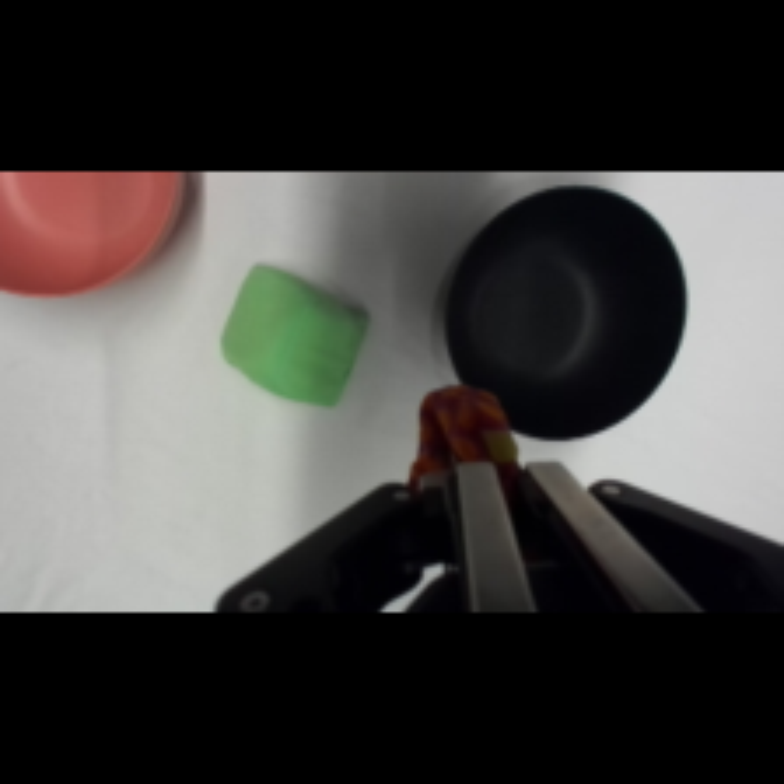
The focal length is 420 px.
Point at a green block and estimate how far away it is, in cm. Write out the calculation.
Position in the image: (292, 334)
Edges: (232, 307), (351, 367)
Apparent size = √((351 − 232)² + (367 − 307)²) = 133 px
Real size ≈ 10.0 cm
Distance from the camera = focal length × real size ÷ apparent size = 420 × 10.0 ÷ 133 = 31.6 cm
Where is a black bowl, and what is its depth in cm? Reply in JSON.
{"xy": [565, 306], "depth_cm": 35.4}
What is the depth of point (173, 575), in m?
0.37
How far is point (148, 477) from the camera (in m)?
0.35
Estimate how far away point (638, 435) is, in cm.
38.9
